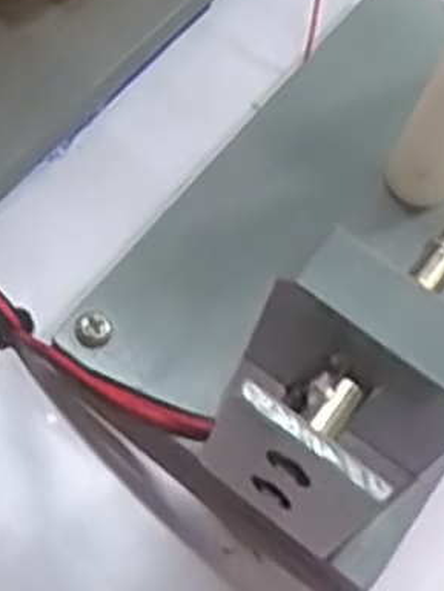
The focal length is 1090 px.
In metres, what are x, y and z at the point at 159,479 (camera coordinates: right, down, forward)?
(-0.011, 0.032, 0.199)

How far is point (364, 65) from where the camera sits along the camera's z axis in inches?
9.15

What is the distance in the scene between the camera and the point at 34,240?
0.223 m

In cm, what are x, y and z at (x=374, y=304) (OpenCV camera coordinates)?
(1.7, 0.1, 12.6)

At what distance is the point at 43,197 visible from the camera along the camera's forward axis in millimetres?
224

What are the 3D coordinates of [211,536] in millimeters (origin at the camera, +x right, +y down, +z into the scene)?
(-2, 42, 198)

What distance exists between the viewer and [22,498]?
19.5 cm

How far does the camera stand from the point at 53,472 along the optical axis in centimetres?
19.8

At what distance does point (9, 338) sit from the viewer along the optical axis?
8.15 inches

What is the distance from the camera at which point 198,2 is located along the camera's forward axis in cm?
24.3

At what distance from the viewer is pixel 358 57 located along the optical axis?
0.233m

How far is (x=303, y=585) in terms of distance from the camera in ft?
0.650
